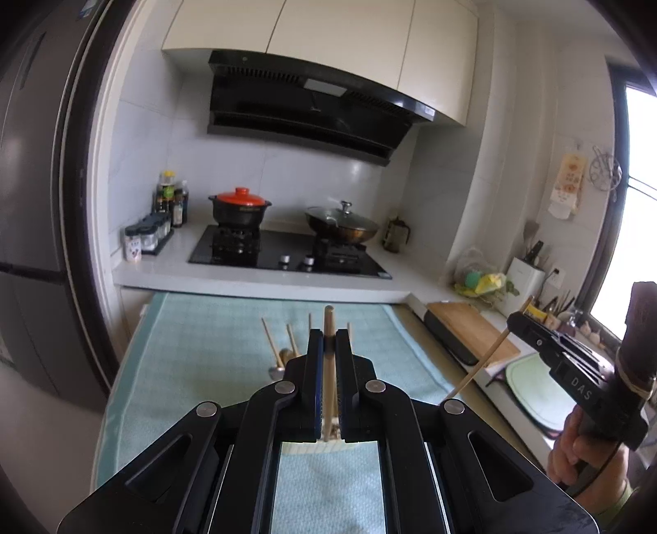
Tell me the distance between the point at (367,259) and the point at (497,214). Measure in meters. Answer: I get 0.655 meters.
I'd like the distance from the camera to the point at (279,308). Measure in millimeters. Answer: Looks like 737 millimeters.
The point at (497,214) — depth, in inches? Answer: Depth: 37.1 inches.
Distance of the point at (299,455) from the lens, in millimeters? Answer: 349 millimeters or so.
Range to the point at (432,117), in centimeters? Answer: The camera is 84.7 centimeters from the point at (432,117).
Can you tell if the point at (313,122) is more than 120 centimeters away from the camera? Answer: Nope
